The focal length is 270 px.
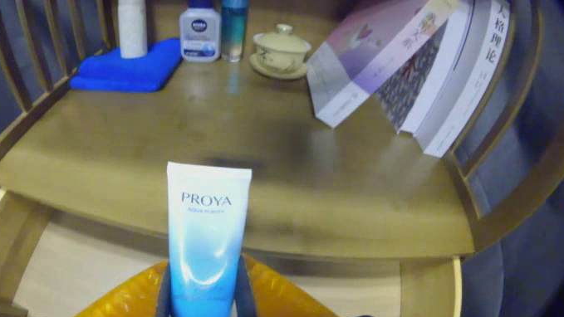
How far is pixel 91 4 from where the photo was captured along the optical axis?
270mm

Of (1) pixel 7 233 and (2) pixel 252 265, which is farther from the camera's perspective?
(1) pixel 7 233

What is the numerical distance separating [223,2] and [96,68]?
211 mm

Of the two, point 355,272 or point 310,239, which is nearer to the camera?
point 310,239

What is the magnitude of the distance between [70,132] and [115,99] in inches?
3.06

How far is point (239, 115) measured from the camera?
0.291 m

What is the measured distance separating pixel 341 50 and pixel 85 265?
43.1 centimetres

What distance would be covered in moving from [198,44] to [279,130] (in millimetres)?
207

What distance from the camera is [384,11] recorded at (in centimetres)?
25.1

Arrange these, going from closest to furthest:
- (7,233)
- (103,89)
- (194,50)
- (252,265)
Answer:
1. (252,265)
2. (7,233)
3. (103,89)
4. (194,50)

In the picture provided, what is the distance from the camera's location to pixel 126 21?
293 mm

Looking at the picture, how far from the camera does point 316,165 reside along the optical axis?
0.257 meters

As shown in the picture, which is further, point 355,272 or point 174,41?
point 174,41

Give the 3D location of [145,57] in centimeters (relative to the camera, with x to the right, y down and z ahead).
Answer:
(-19.4, -17.7, 33.5)

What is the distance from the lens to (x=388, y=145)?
307 mm

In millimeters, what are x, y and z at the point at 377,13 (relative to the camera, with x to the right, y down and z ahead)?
(132, -194, 263)

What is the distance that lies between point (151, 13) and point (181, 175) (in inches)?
15.50

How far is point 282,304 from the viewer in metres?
0.092

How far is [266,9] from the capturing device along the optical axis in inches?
13.86

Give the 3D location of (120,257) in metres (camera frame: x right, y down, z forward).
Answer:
(-0.172, 0.131, 0.238)

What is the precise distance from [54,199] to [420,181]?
365 millimetres

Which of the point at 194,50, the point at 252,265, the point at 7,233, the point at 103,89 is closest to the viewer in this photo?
the point at 252,265

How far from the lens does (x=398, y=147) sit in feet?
1.015
